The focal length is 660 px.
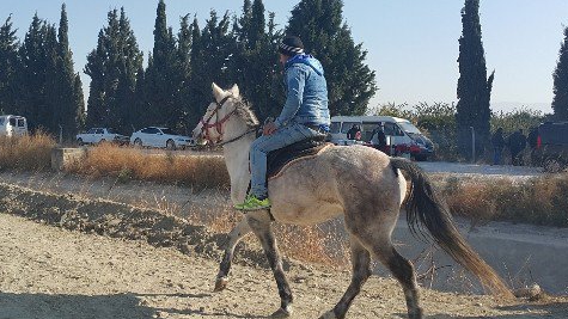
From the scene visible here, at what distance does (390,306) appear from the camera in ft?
25.3

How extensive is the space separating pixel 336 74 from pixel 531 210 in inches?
936

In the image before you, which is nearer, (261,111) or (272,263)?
(272,263)

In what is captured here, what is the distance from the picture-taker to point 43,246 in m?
9.20

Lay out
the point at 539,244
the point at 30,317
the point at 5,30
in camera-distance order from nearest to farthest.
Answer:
the point at 30,317 → the point at 539,244 → the point at 5,30

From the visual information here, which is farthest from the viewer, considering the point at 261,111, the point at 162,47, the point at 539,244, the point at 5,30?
the point at 5,30

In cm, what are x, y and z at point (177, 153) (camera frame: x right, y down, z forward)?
(-372, -21, 2295)

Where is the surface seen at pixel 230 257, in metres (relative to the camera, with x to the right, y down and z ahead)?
(-0.62, 1.13, 7.65)

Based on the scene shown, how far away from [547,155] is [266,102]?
17105 mm

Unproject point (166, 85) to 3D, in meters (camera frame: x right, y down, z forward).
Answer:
(-8.62, -5.45, 48.15)

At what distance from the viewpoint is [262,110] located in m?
40.0

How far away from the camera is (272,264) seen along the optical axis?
716cm

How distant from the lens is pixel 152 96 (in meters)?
48.8

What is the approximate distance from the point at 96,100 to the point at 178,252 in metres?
47.8

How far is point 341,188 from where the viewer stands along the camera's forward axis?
638 centimetres

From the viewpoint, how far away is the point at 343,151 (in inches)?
257

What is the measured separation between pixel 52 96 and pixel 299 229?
4832 centimetres

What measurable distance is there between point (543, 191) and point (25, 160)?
57.1ft

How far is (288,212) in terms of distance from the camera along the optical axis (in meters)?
6.87

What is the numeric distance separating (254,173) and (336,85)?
3294cm

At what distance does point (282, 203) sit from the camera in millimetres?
6841

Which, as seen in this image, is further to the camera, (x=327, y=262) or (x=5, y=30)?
(x=5, y=30)

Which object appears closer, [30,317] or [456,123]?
[30,317]
